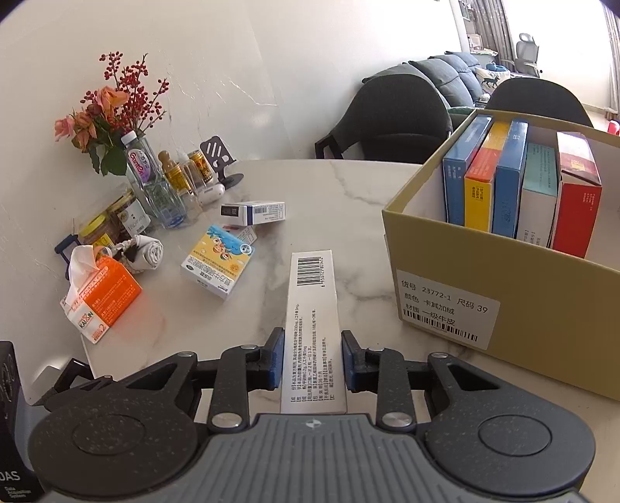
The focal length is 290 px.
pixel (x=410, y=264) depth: 196 mm
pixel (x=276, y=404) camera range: 231 mm
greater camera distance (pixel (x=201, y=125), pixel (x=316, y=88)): Pixel (x=316, y=88)
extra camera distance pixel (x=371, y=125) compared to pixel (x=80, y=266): 723 mm
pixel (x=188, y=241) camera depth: 510 mm
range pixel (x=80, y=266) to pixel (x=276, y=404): 385 mm
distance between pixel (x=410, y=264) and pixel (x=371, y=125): 1076 mm
